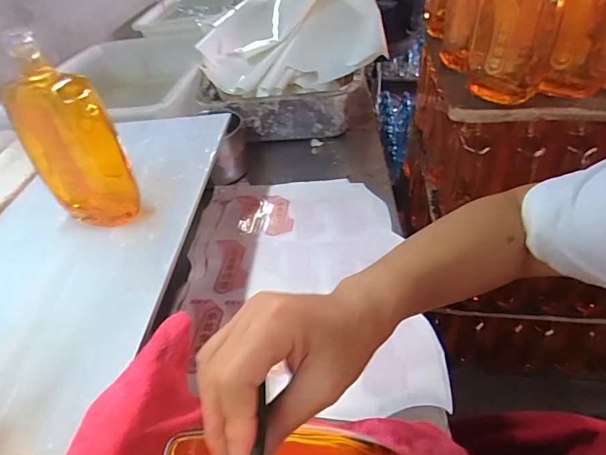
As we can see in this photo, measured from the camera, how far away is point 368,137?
82.2 cm

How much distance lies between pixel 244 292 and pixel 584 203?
36.5 centimetres

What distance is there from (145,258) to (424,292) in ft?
0.888

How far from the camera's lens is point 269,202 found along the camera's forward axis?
26.39 inches

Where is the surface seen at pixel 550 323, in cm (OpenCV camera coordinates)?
(50.7, 19.7, 87.5)

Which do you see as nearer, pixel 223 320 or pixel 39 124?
pixel 39 124

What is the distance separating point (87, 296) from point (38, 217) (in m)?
0.162

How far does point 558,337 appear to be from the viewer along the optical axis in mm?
888

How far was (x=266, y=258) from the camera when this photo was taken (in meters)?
0.569

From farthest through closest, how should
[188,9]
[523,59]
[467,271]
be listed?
[188,9] > [523,59] > [467,271]

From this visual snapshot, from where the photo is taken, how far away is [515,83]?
60.8cm

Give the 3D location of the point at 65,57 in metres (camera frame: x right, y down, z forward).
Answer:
(-0.631, -0.453, 1.096)

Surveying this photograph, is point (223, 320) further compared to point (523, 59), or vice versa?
point (523, 59)

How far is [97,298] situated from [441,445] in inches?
12.44

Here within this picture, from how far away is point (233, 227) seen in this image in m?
0.627

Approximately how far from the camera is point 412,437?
33.1 centimetres

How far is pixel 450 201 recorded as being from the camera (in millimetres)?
766

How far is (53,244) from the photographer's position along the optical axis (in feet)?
1.417

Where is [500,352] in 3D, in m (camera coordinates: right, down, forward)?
(0.426, 0.270, 0.917)

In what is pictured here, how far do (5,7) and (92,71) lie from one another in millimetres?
286

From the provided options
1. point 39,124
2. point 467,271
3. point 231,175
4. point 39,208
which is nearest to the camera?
point 467,271

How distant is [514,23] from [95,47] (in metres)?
0.986
